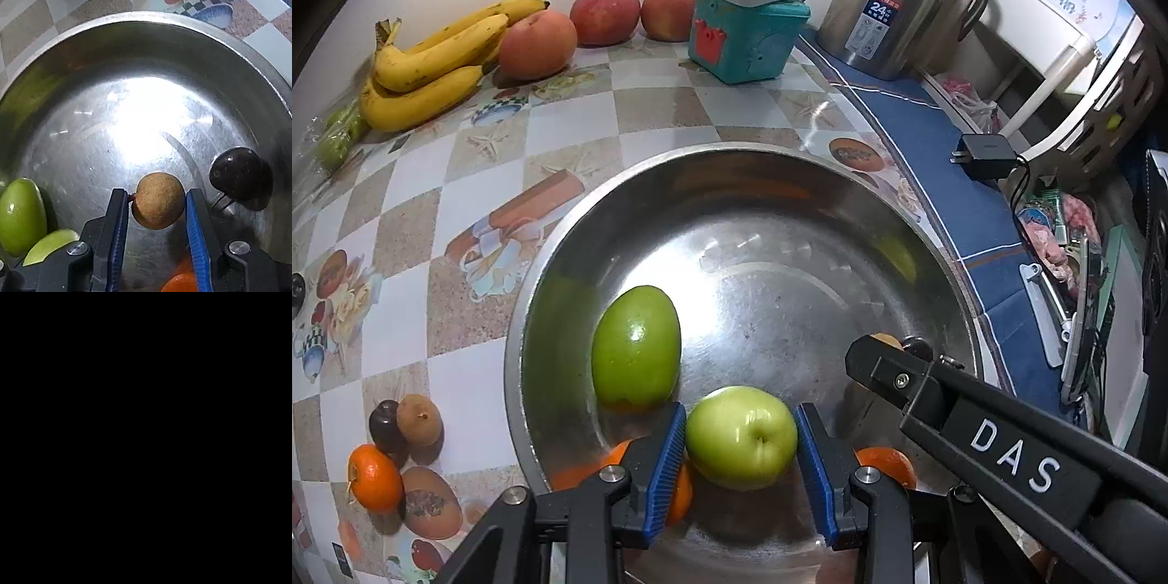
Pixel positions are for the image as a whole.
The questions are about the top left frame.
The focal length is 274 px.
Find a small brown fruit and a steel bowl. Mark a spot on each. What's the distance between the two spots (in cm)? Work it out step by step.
Small brown fruit: pixel (158, 206), depth ≈ 11.6 cm
Steel bowl: pixel (244, 52), depth ≈ 12.8 cm
Gap across the image ≈ 8.4 cm
Depth gap = 12.8 - 11.6 = 1.2 cm
Distance = √(gap across the image² + depth gap²) = √(8.4² + 1.2²) = 8.5 cm
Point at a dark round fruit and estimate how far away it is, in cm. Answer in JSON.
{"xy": [240, 179], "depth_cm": 12.7}
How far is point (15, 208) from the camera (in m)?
0.158
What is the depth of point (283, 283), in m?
0.066
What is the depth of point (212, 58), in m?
0.144
